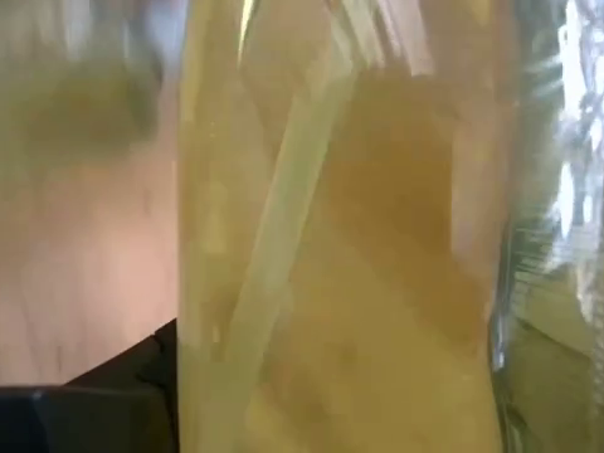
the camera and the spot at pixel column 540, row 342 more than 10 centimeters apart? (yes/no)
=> No.
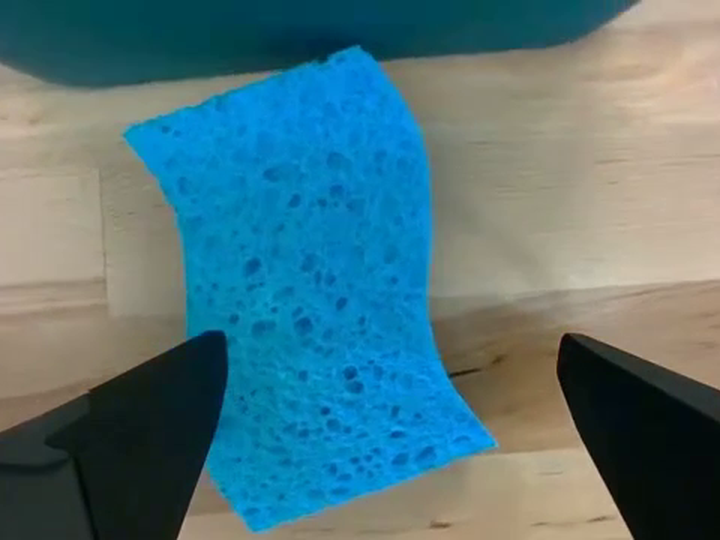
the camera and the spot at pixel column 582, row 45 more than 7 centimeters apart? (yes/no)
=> Yes.
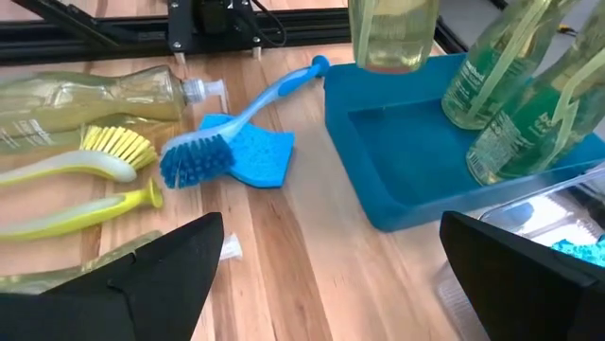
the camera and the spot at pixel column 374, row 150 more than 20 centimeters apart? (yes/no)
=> Yes.
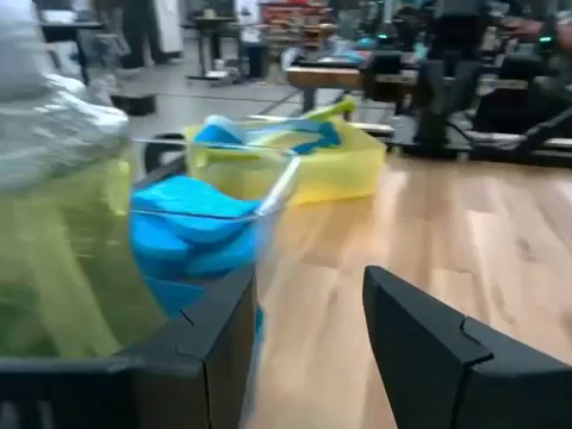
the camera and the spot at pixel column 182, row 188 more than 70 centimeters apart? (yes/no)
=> No.
